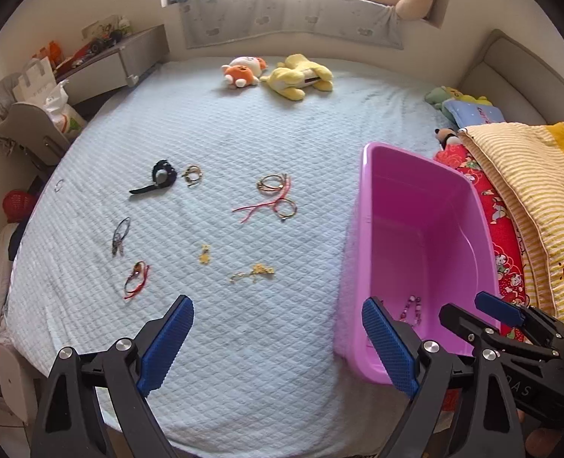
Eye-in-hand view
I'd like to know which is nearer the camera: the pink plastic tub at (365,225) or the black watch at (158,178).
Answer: The pink plastic tub is in front.
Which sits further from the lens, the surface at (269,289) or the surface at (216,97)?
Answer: That would be the surface at (216,97).
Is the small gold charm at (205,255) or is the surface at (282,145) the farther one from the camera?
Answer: I think the surface at (282,145).
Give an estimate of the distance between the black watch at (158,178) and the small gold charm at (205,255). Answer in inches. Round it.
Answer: Straight line: 10 in.
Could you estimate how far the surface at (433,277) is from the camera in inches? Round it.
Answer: It's 16 in away.
